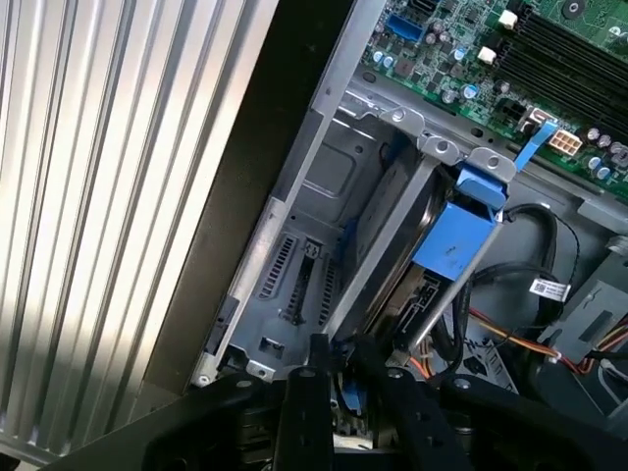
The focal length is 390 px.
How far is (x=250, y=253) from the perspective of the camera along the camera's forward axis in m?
0.144

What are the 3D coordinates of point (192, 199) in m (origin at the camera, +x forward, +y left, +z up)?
(0.323, 0.102, 0.034)

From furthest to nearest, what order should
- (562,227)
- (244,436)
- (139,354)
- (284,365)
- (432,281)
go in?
(139,354), (562,227), (284,365), (432,281), (244,436)

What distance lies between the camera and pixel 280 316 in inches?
8.28

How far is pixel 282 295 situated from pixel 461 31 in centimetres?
19.8

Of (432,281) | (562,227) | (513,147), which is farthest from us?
(562,227)

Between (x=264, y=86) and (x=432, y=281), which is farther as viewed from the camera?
(x=432, y=281)

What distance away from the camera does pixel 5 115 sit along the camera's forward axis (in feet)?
1.025

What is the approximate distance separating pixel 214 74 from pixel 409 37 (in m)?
0.140

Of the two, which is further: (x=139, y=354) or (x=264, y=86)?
(x=139, y=354)

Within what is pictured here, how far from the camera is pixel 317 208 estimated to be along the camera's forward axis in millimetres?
310

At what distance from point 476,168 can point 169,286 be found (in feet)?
0.969

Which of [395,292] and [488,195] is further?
[395,292]

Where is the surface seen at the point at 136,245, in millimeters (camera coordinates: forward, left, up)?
(341, 157, -5)

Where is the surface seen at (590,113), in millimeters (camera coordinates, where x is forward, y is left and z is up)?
(246, -177, 81)

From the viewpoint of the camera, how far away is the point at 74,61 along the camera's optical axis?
289mm

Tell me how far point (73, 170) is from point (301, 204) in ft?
0.638

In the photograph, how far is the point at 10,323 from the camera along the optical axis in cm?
39.1

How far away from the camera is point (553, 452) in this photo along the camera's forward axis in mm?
87

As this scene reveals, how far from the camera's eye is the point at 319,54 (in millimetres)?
111

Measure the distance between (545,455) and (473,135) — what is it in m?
0.229

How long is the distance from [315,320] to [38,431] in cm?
43.4

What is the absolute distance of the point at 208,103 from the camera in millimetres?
291
